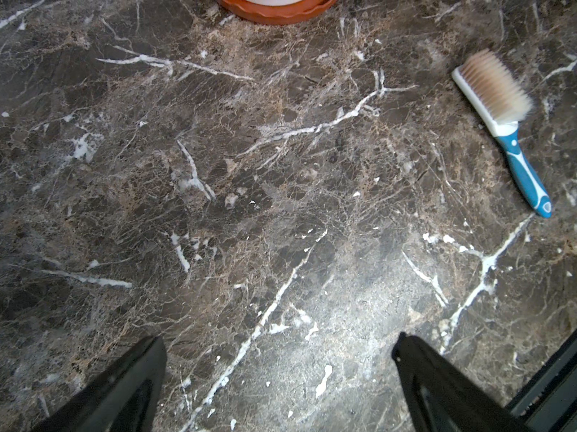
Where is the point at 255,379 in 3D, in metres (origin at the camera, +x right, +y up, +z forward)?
(-0.032, -0.148, 0.238)

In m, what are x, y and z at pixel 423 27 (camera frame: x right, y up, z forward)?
(0.170, 0.223, 0.306)

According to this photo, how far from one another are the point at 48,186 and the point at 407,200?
1.237 feet

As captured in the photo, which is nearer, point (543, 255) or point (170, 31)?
point (170, 31)

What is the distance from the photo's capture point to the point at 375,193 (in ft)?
0.899

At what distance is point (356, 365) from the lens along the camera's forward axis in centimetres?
25.1

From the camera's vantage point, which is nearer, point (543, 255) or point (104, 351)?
point (104, 351)

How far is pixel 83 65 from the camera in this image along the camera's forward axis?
0.251 m

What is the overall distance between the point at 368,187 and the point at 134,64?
289 mm

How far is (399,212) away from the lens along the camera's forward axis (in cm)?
27.5

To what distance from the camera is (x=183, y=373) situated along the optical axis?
0.758 ft

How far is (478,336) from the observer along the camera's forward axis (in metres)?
0.270

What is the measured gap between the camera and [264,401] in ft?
0.779

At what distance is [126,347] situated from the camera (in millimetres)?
227

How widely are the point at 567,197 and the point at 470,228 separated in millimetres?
134

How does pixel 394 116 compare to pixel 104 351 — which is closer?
pixel 104 351

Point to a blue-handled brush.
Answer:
[501,112]

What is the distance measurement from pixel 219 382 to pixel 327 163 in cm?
23.4
